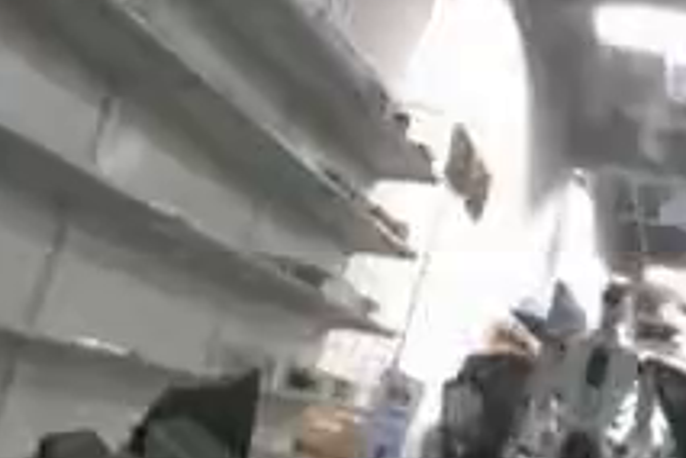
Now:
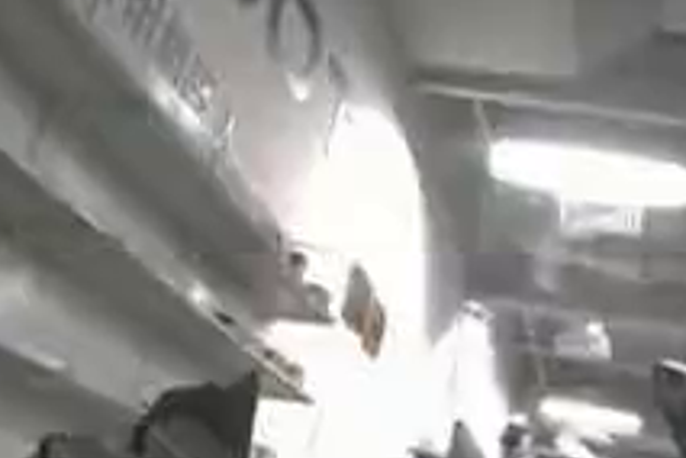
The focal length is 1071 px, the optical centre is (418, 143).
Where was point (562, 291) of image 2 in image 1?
[667, 159]
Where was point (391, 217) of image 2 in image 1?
[494, 80]
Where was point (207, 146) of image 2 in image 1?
[312, 5]
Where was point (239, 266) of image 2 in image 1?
[346, 124]
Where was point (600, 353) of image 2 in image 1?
out of view
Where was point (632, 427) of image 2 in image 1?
out of view
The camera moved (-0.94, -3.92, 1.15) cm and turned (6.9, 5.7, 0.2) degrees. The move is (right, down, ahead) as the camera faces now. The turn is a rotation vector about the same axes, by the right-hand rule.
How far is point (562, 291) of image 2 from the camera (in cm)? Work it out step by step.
Same point in image 1: (667, 159)
Lens distortion: small
Without the rotation = (667, 159) rotated by (-6.9, -5.7, -0.2) degrees = (559, 287)
Parallax in y = 287 - 291 = -4 px, too small to triangulate
Depth ≈ 952.3 cm
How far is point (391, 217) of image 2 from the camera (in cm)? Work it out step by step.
Same point in image 1: (494, 80)
Lens distortion: small
Without the rotation = (494, 80) rotated by (-6.9, -5.7, -0.2) degrees = (387, 209)
Parallax in y = 209 - 217 = -8 px, too small to triangulate
Depth ≈ 680.4 cm
